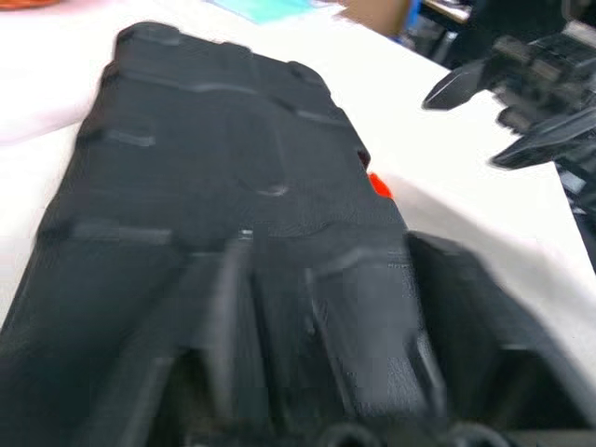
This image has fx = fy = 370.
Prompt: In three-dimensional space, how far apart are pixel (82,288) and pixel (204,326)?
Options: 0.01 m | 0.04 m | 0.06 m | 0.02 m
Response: 0.04 m

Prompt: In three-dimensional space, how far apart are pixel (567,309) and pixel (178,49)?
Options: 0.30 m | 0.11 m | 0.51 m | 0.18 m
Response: 0.30 m

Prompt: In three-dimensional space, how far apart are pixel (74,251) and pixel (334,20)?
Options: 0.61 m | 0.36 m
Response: 0.61 m

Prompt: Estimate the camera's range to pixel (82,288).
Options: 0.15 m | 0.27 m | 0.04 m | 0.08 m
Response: 0.08 m

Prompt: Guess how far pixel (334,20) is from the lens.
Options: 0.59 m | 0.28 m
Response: 0.59 m

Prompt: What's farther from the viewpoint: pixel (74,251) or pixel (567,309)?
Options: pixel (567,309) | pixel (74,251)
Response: pixel (567,309)

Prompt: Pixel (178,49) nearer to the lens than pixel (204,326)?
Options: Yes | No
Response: No

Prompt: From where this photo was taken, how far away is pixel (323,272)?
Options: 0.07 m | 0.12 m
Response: 0.12 m

